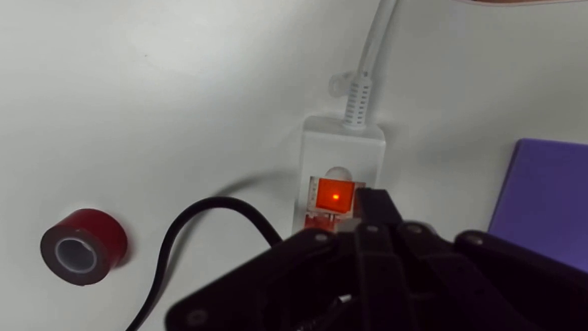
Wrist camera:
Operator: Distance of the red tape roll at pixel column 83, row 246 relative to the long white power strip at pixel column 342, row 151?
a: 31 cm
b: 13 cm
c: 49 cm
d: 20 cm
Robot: d
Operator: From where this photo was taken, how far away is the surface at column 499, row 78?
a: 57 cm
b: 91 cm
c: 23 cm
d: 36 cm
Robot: c
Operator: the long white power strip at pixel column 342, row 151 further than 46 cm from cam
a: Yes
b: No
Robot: b
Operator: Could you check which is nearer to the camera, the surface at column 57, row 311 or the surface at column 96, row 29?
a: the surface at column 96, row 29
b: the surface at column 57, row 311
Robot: a
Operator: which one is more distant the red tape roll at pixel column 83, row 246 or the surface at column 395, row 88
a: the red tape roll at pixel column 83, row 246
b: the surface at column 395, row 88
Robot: a
